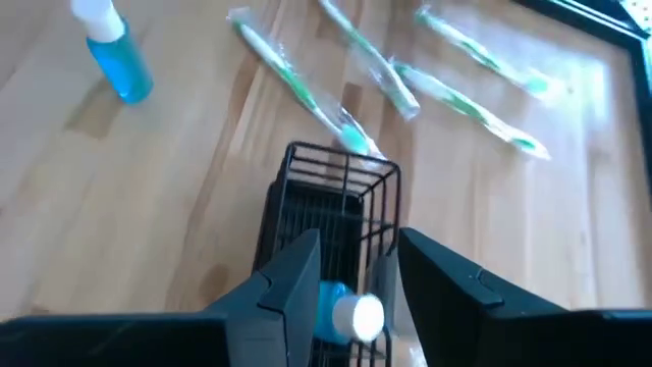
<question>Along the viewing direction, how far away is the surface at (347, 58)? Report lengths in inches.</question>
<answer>Around 13.9 in.</answer>
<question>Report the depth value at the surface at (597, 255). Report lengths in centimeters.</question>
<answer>The camera is 36.0 cm from the surface at (597, 255).</answer>
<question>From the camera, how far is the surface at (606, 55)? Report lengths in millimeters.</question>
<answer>I'd say 474 mm.</answer>
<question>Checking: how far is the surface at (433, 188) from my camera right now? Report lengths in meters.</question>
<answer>Close to 0.332 m.</answer>
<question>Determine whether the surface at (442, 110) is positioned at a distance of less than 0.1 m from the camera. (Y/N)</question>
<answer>N</answer>
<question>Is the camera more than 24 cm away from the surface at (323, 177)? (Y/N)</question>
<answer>Y</answer>
